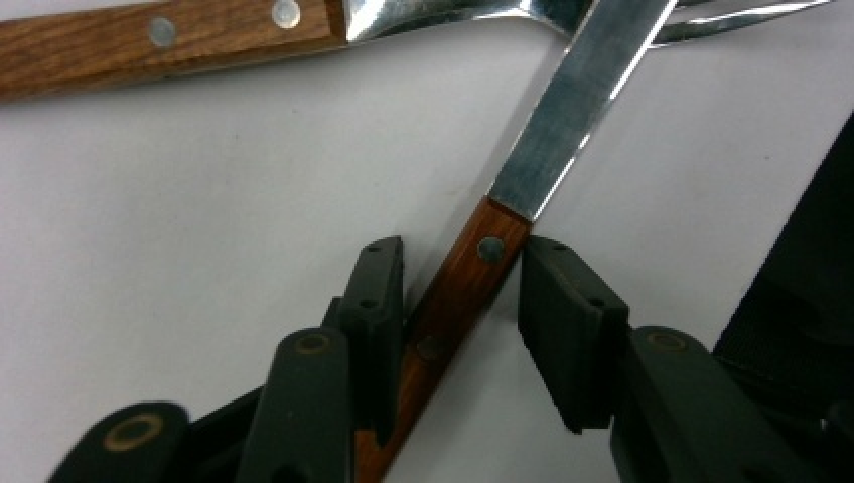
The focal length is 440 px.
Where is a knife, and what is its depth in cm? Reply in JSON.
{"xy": [621, 25], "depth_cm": 9.6}
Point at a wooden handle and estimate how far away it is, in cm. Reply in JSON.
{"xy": [470, 276], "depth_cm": 10.6}
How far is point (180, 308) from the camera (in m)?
0.114
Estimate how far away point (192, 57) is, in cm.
9.2
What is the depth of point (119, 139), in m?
0.107
